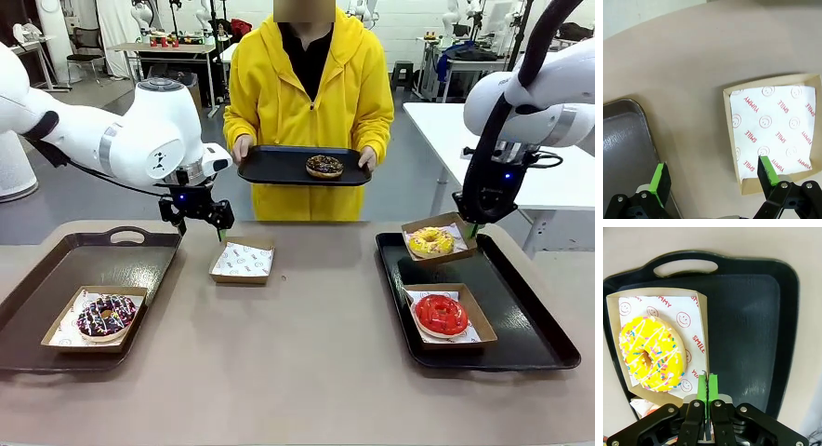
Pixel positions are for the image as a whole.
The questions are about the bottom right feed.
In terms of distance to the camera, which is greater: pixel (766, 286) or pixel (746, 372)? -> pixel (746, 372)
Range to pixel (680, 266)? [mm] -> 204 millimetres
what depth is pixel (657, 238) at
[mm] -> 196 millimetres
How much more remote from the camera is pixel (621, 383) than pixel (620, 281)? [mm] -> 55 millimetres
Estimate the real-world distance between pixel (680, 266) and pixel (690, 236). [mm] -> 45 millimetres
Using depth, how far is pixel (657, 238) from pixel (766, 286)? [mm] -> 165 millimetres
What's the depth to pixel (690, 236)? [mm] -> 193 millimetres
